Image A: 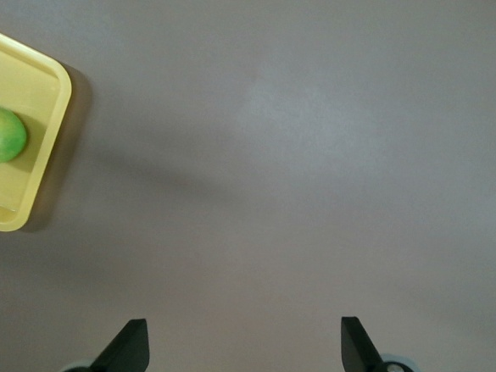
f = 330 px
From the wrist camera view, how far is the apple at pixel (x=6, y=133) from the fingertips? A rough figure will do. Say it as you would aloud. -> four hundred forty millimetres
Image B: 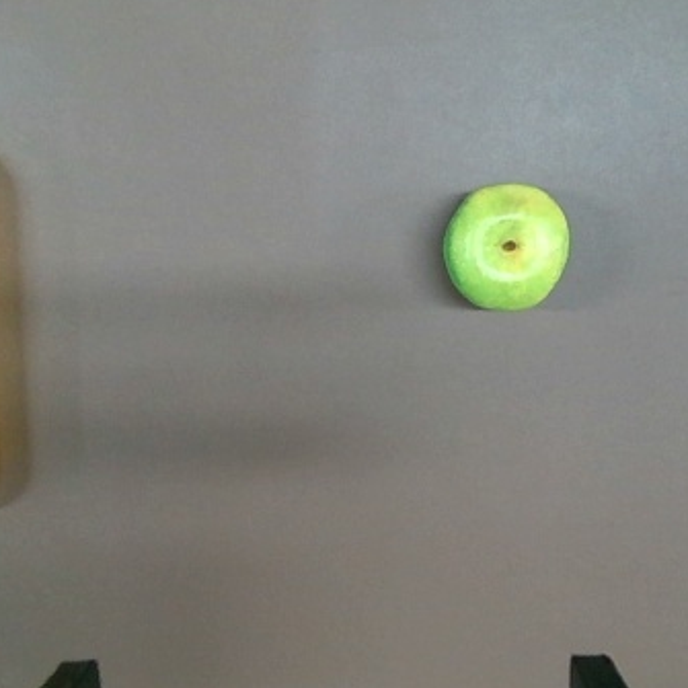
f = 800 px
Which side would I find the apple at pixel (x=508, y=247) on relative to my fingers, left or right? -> right
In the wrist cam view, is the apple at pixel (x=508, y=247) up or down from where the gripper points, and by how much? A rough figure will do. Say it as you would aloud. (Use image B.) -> up one hundred four millimetres
